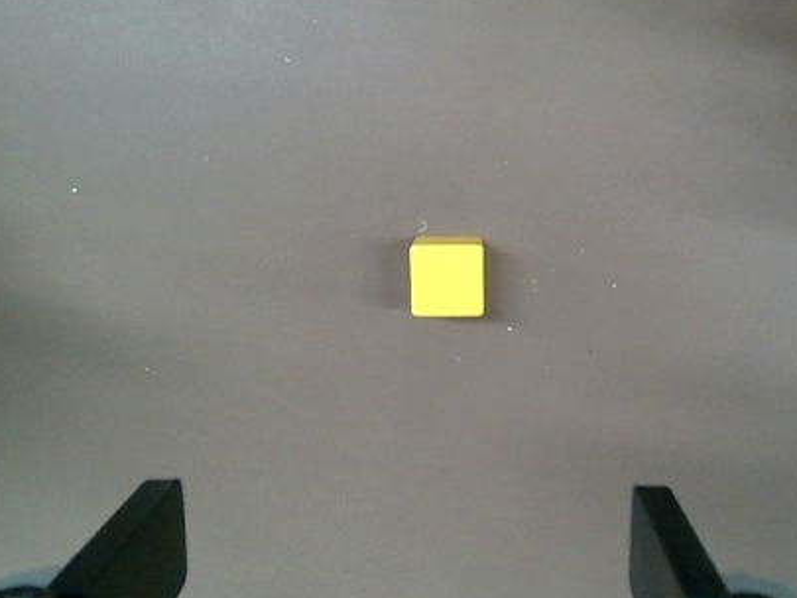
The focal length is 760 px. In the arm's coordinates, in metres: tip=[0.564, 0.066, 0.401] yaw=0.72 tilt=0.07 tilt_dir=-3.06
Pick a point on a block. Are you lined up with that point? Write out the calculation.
Block: pixel (447, 278)
Spot straight below the gripper: (473, 276)
Gap right in the picture ~ -0.018 m
Gap up in the picture ~ 0.000 m
Picture right, in the arm's axes = (cos(yaw), sin(yaw)) = (cos(0.72), sin(0.72)) = (0.752, 0.659)
Picture up, in the arm's axes = (-sin(yaw), cos(yaw)) = (-0.659, 0.752)
Move = gap right * picture right + gap up * picture up = -0.018 * (0.752, 0.659) + 0.000 * (-0.659, 0.752) = (-0.014, -0.012) m
New position = tip + move = (0.564, 0.066) + (-0.014, -0.012) = (0.550, 0.054) m
Distance to move = sqrt((-0.014)**2 + (-0.012)**2) = 0.018 m
Lined up (within 0.02 m)? 0.018 < 0.02, so yes
